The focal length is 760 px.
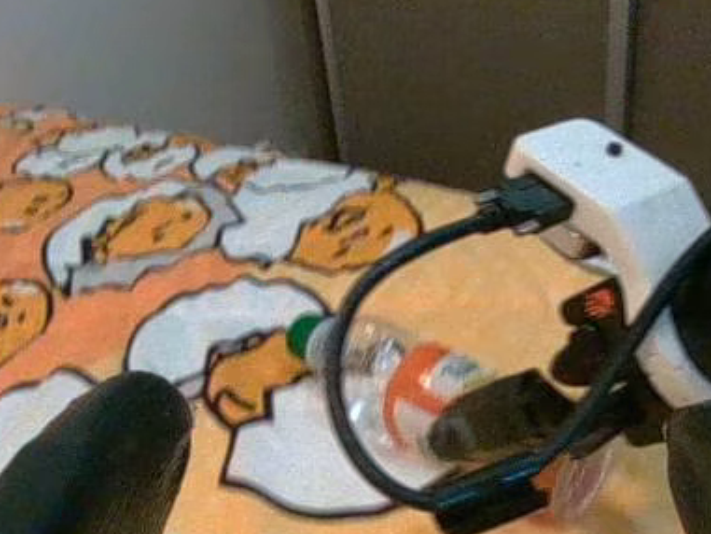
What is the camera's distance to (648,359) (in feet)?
0.713

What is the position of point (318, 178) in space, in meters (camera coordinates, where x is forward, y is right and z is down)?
(0.692, -0.033, -0.078)

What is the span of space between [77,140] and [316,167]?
36.2cm

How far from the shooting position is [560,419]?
243 millimetres

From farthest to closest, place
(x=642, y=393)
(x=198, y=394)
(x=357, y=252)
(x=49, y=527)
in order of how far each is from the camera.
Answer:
(x=357, y=252)
(x=198, y=394)
(x=642, y=393)
(x=49, y=527)

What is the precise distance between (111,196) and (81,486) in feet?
2.304

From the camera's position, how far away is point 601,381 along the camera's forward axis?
0.213m

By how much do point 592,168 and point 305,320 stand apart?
222 millimetres

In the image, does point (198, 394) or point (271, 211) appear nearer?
point (198, 394)

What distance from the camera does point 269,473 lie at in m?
0.350

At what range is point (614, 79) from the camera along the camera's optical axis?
115.6 cm

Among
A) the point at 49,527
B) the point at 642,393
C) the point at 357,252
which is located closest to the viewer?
the point at 49,527

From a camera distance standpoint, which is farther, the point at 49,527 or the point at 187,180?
the point at 187,180

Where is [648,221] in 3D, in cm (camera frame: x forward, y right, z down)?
(22.7, 8.8, -1.3)

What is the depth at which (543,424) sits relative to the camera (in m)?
0.247

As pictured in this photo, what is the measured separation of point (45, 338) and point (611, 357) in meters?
0.400

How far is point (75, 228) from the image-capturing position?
2.219 ft

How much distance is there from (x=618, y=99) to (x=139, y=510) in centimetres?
119.8

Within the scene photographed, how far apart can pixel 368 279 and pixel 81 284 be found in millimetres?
402

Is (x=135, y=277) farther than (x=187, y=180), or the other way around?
(x=187, y=180)

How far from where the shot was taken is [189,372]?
0.433 meters

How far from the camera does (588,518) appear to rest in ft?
1.010

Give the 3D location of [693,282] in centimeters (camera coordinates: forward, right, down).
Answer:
(21.4, 9.6, 0.5)
